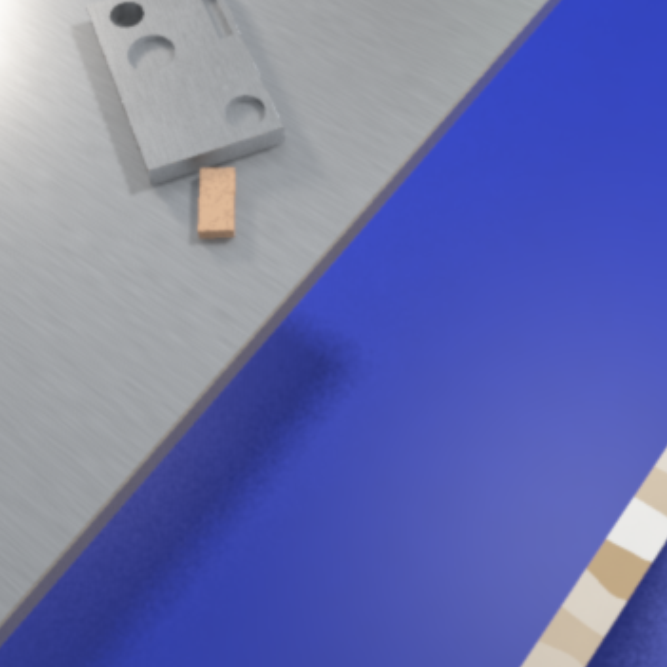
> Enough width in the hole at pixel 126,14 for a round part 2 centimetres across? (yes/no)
yes
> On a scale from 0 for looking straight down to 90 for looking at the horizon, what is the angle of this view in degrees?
27°
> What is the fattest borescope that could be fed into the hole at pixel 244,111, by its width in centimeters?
4 centimetres
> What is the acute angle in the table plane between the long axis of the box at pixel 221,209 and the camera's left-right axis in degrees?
88°
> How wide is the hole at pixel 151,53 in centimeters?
4 centimetres
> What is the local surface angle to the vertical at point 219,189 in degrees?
90°
